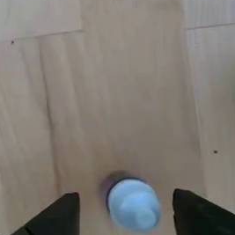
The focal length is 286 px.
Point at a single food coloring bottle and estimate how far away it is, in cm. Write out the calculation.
Position in the image: (131, 203)
Edges: (126, 228), (142, 181)
Apparent span = √((142 - 126)² + (228 - 181)²) = 50 px
Real span ≈ 1.7 cm
Distance from the camera = focal length × real span / apparent span = 286 × 1.7 / 50 = 9.7 cm
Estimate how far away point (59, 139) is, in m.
0.13
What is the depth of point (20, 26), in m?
0.13
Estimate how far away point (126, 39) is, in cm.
12.9
